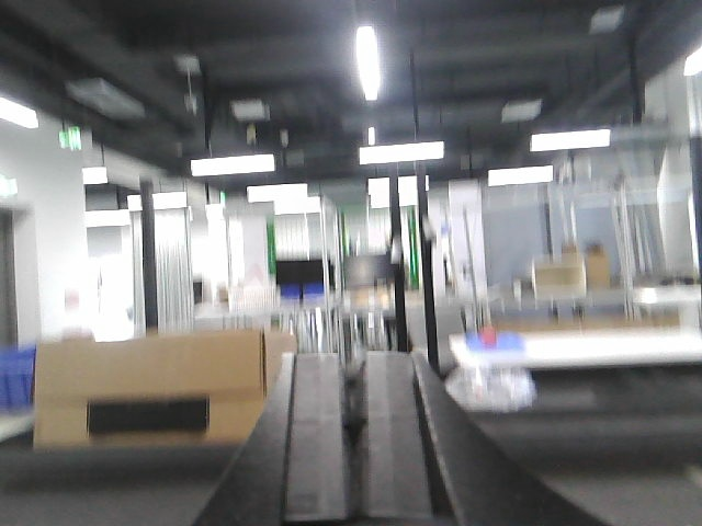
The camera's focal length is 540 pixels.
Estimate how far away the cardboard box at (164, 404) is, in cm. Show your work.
Physical span ≈ 20.3 cm
Endpoints: (163, 337), (166, 444)
Span in pixels = √((166 - 163)² + (444 - 337)²) = 107 px
Depth = focal length × physical span / span in pixels = 540 × 20.3 / 107 = 102.4 cm
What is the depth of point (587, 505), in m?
0.807
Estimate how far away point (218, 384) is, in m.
1.037
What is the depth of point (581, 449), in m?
0.937
